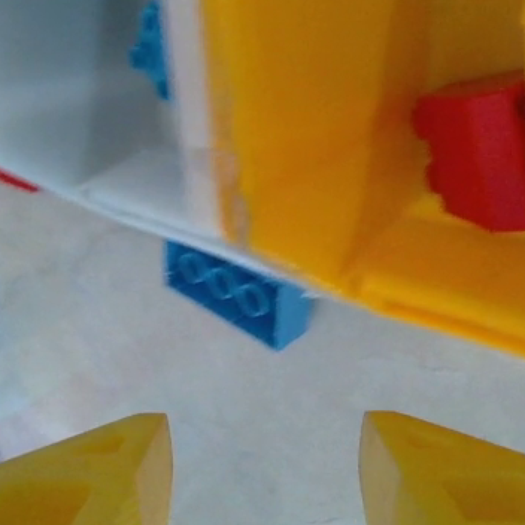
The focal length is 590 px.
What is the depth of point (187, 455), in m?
0.347
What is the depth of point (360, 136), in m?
0.145
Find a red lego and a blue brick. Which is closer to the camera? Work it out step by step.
Red lego: pixel (475, 126), depth ~ 13.2 cm
Blue brick: pixel (266, 307), depth ~ 21.7 cm
Depths: 13.2 < 21.7
Answer: red lego
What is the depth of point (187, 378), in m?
0.316
